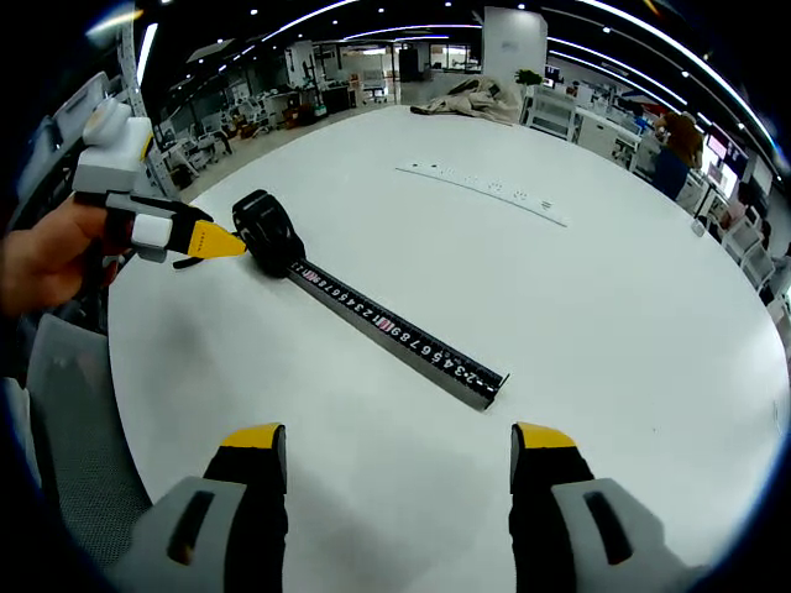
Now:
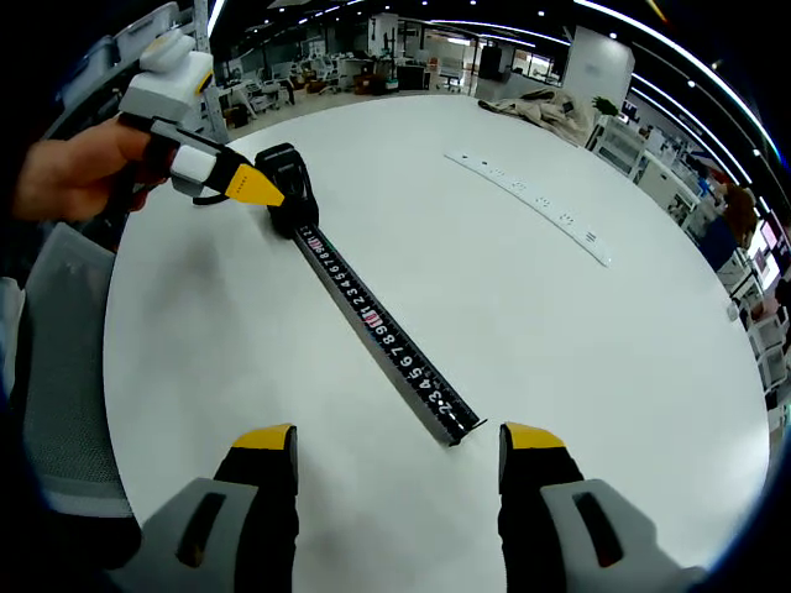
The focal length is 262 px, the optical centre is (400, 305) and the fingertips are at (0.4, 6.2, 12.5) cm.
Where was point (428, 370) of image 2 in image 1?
[446, 351]
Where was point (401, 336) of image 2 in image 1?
[414, 331]
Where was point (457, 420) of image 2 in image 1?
[485, 384]
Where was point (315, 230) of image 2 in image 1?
[306, 263]
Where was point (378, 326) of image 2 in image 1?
[392, 329]
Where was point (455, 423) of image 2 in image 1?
[484, 387]
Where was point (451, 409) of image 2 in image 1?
[476, 377]
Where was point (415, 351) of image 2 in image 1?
[431, 339]
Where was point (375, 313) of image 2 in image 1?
[385, 319]
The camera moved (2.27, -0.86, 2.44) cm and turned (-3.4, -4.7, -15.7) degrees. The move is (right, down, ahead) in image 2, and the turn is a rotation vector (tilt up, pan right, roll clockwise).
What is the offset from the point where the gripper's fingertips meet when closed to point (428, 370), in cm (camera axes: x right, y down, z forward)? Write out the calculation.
In image 1: (446, 351)
Lens distortion: small
Corrected for the turn = (446, 351) rotated by (3.4, 4.7, 15.7) degrees = (455, 350)
Shift in x = 455 - 428 = 27 px
Pixels from centre = 455 - 400 = 55 px
Depth = (focal length × move right - pixels from centre × move ahead) / shift = (262 × 2.27 - 55 × 2.44) / 27 = (594.74 - 134.2) / 27 = 460.54 / 27 = 17.1 cm
Right of the camera ≈ 1.8 cm
Down from the camera ≈ 4.4 cm
From the fingertips = (right, down, depth) - fingertips = (1.8, 4.4, 17.1) - (0.4, 6.2, 12.5) = (1.4, -1.8, 4.6) cm
Would the fingertips close on that exact spot? no
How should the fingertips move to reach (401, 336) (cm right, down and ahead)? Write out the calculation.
In image 1: (414, 331)
Lens distortion: small
Corrected for the turn = (414, 331) rotated by (3.4, 4.7, 15.7) degrees = (430, 321)
Shift in x = 430 - 401 = 29 px
Pixels from centre = 430 - 400 = 30 px
Depth = (focal length × move right - pixels from centre × move ahead) / shift = (262 × 2.27 - 30 × 2.44) / 29 = (594.74 - 73.2) / 29 = 521.54 / 29 = 18.0 cm
Right of the camera = (x - centre x) × depth / focal length = (401 - 400) × 18.0 / 262 = 0.1 cm
Down from the camera = (y - centre y) × depth / focal length = (336 - 305) × 18.0 / 262 = 2.1 cm
From the fingertips = (right, down, depth) - fingertips = (0.1, 2.1, 18.0) - (0.4, 6.2, 12.5) = (-0.3, -4.1, 5.5) cm
Would the fingertips close on that exact spot? no
